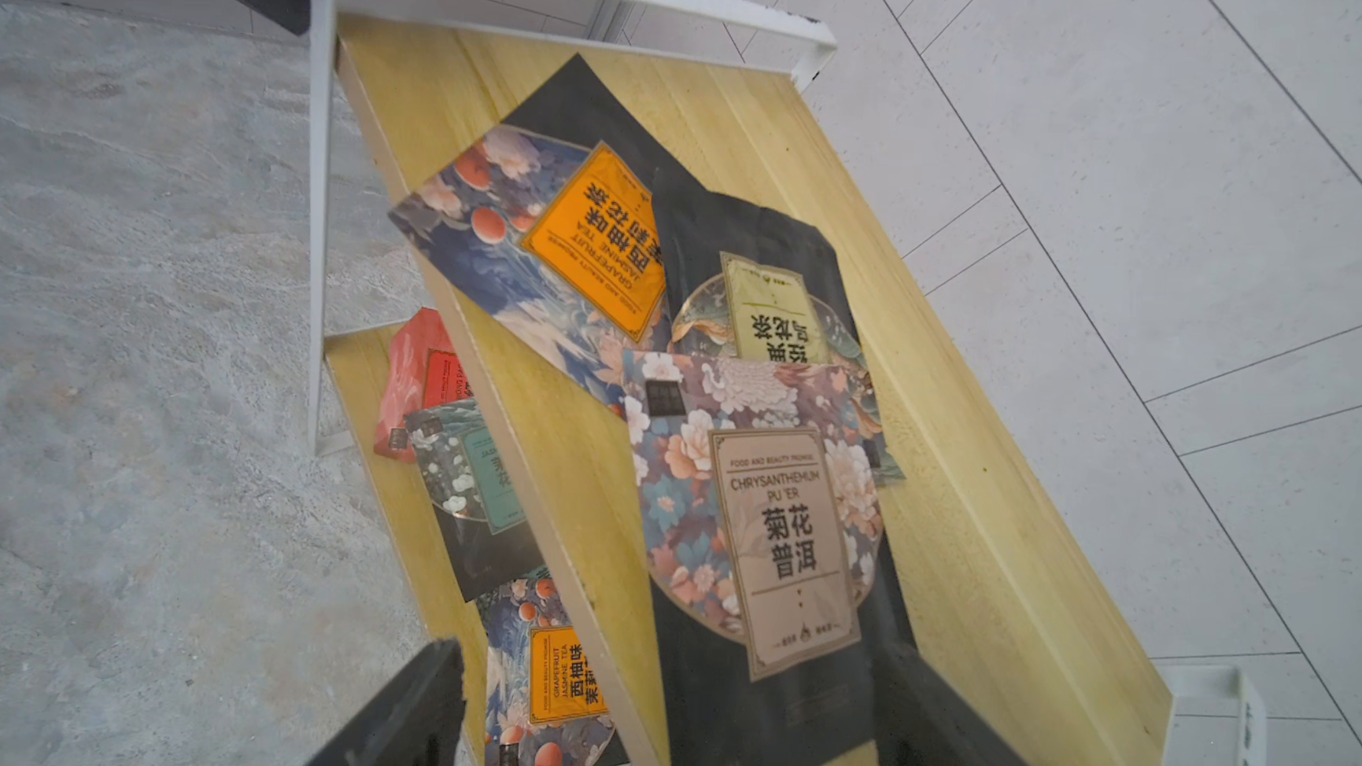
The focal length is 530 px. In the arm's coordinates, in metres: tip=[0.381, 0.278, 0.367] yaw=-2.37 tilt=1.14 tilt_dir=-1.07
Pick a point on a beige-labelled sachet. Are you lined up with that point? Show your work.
Beige-labelled sachet: at (784, 552)
Spot straight below the gripper: (639, 673)
Gap right in the image ~ 0.038 m
Gap up in the image ~ 0.026 m
Image right, in the arm's axes = (cos(yaw), sin(yaw)) = (cos(-2.37), sin(-2.37)) = (-0.717, -0.697)
Image up, in the arm's axes = (-sin(yaw), cos(yaw)) = (0.697, -0.717)
Move = gap right * image right + gap up * image up = 0.038 * (-0.717, -0.697) + 0.026 * (0.697, -0.717) = (-0.009, -0.045) m
Target = tip + move = (0.381, 0.278) + (-0.009, -0.045) = (0.372, 0.233) m
Length of the move = sqrt((-0.009)**2 + (-0.045)**2) = 0.046 m
Lined up (within 0.02 m)? 0.046 >= 0.02, so no
